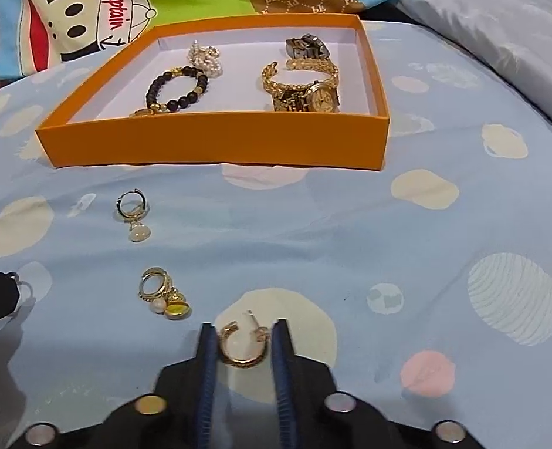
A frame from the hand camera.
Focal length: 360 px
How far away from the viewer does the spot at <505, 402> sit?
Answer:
~0.098 m
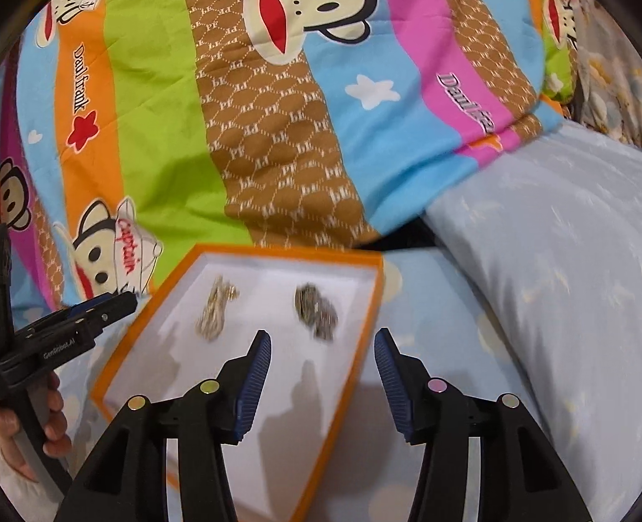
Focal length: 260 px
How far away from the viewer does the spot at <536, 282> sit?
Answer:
~0.131 m
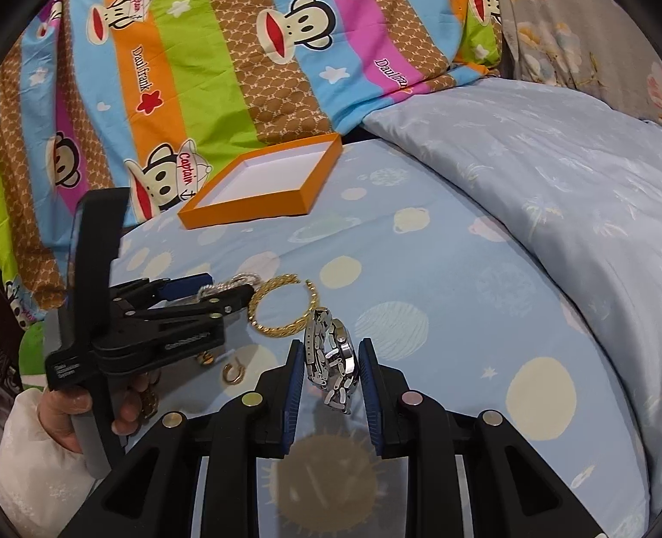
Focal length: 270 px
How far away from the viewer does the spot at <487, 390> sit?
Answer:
~0.124 m
